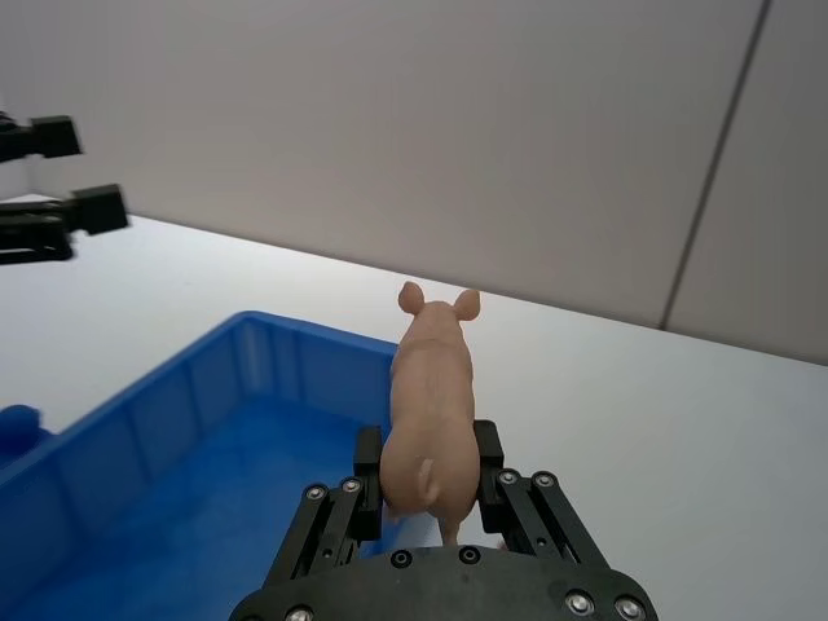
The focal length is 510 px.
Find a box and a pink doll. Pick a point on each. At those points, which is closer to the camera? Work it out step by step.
Box: at (196, 375), depth ≈ 34.0 cm
Pink doll: at (434, 414), depth ≈ 15.2 cm
Depths: 15.2 < 34.0
Closer: pink doll
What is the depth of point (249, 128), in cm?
59.9
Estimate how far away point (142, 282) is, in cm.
56.7
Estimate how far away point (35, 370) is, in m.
0.44
